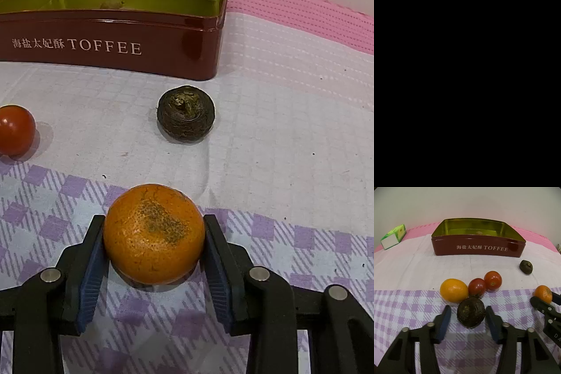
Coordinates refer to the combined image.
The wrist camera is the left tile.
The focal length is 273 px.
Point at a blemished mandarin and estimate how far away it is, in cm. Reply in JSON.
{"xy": [155, 234], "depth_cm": 9.3}
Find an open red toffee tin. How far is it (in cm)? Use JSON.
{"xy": [103, 48], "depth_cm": 19.1}
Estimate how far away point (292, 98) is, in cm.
18.3
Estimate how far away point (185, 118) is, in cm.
14.8
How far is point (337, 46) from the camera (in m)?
0.244
